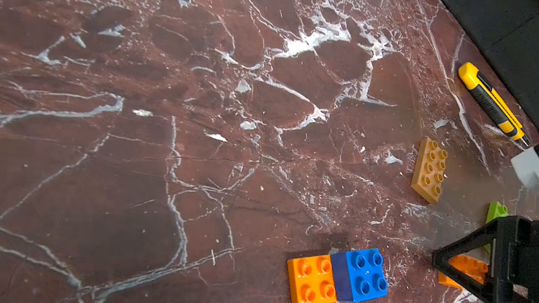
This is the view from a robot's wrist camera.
the small blue lego brick located at x=358, y=267 width (real) (inches):
1.4
sensor-to-orange lego brick located at x=311, y=271 distance (inches):
8.2
distance camera to the small blue lego brick located at x=358, y=267 (inches):
8.1
